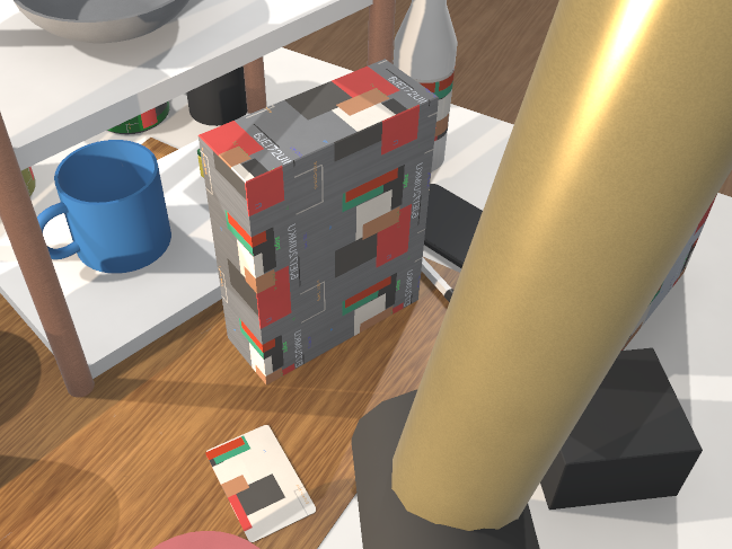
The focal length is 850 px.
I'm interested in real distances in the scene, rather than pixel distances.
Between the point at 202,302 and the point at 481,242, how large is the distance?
48.3cm

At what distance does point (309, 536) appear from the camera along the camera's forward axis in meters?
0.610

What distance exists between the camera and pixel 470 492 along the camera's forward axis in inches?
14.51

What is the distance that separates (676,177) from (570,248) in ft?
0.127

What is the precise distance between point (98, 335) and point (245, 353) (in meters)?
0.126

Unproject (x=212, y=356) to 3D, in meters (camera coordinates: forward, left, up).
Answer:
(0.719, 0.130, -0.070)

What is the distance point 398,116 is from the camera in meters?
0.598

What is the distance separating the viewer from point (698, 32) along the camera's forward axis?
21.4 centimetres

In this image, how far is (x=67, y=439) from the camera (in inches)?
25.95

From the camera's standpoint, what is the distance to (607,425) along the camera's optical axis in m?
0.608

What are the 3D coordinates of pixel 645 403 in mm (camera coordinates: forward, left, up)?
(622, -201, -93)

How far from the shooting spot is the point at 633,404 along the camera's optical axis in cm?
62.1

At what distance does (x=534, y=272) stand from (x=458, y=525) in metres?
0.158

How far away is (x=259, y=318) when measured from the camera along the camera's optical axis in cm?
63.9

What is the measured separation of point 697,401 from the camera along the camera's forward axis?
2.304ft

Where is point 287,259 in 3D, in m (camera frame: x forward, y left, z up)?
(0.616, 0.057, 0.011)

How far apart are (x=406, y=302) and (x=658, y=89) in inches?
21.23
